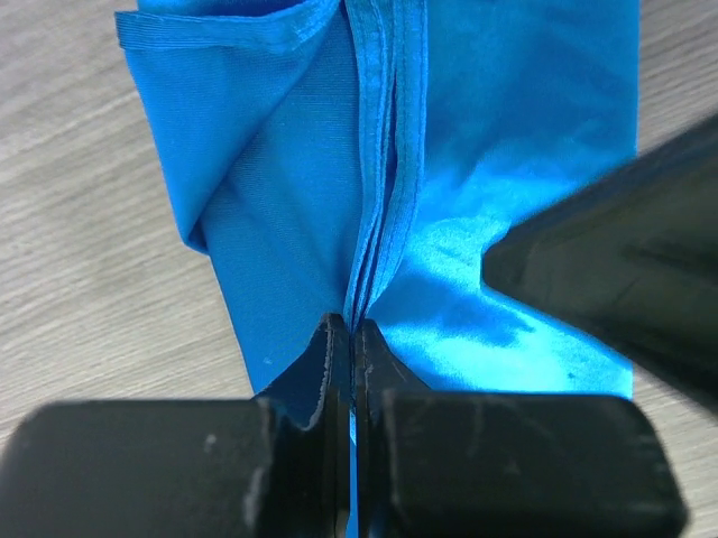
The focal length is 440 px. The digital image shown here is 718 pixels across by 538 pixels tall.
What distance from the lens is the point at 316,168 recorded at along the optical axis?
14.8 centimetres

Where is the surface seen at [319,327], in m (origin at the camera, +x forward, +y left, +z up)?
(0.133, 0.012, -0.017)

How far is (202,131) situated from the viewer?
138 mm

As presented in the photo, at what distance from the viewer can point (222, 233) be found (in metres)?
0.16

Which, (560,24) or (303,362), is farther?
(560,24)

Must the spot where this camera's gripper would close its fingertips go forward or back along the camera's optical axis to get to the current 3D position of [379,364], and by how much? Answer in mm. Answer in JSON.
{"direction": "back", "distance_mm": 50}

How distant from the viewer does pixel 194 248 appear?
6.33 inches

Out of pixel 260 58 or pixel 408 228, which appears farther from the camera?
pixel 408 228

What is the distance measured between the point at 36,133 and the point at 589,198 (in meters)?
0.18

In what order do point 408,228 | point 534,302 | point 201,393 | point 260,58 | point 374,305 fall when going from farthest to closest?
1. point 201,393
2. point 374,305
3. point 408,228
4. point 260,58
5. point 534,302

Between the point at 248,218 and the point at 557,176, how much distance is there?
0.380ft

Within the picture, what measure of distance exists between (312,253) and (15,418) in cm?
17.2

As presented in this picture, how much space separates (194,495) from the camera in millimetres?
29

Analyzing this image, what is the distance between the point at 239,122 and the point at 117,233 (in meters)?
0.07

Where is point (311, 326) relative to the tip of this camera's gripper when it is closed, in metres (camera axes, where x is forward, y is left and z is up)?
(0.012, 0.014, -0.002)

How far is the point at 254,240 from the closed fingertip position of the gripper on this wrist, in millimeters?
45

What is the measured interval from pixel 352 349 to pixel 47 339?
0.499ft

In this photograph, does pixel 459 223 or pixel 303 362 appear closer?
pixel 303 362

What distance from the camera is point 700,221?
7.3 centimetres

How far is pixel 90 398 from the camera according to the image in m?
0.20

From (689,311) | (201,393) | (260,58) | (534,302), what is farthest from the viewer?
(201,393)

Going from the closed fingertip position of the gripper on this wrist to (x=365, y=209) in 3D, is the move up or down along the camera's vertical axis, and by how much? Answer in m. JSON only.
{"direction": "up", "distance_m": 0.039}

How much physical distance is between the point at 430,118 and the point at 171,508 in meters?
0.15

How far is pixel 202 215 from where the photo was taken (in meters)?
0.15

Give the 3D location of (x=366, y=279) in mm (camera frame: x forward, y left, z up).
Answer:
(145, -2, -3)

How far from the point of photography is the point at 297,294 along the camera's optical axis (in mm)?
158

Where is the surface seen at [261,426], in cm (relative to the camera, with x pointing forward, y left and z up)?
(3.3, 0.7, -1.2)
